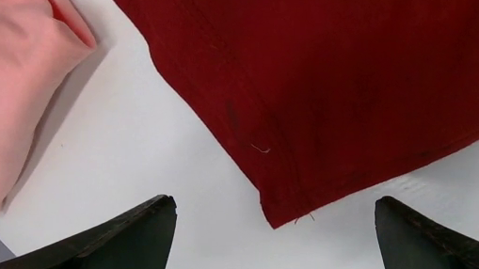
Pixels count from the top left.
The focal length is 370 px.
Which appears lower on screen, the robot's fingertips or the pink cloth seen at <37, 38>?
the robot's fingertips
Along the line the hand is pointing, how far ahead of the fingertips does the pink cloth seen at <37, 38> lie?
around 2.8 inches
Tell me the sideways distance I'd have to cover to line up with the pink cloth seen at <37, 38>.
left 4.4 inches
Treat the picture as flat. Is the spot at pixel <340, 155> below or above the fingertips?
above
